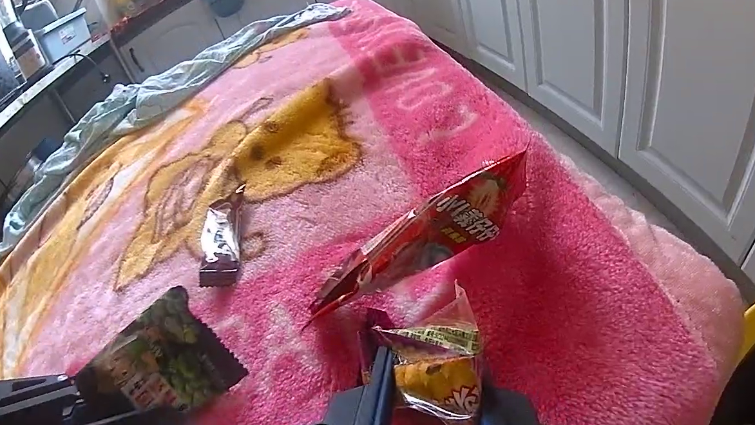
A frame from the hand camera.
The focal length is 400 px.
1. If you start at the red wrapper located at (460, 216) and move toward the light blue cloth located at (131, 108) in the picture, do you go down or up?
Up
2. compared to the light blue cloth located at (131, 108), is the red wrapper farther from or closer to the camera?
Closer
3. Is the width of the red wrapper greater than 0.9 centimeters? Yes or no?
Yes
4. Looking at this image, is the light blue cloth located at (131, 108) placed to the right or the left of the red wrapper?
Left
